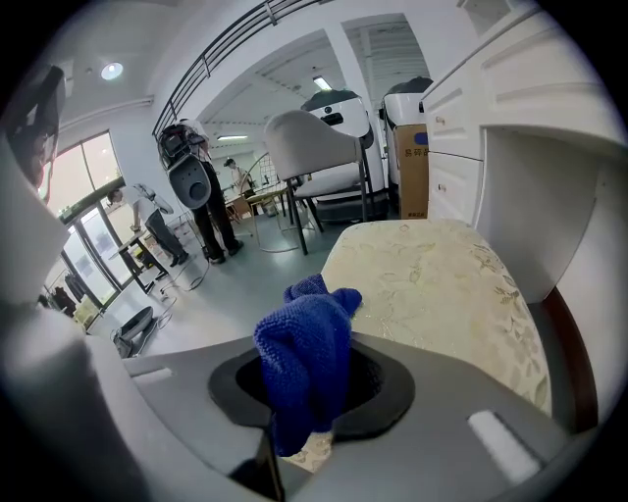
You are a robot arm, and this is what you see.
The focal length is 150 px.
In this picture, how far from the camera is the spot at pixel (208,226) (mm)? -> Around 1313 mm.
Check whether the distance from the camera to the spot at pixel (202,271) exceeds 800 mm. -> Yes.
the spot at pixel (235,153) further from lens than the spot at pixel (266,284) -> Yes.
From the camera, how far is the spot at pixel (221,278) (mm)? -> Roughly 1161 mm from the viewpoint.
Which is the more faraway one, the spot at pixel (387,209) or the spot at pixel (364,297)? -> The spot at pixel (387,209) sits farther back.
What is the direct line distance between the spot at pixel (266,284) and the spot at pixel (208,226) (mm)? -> 981 mm or so.
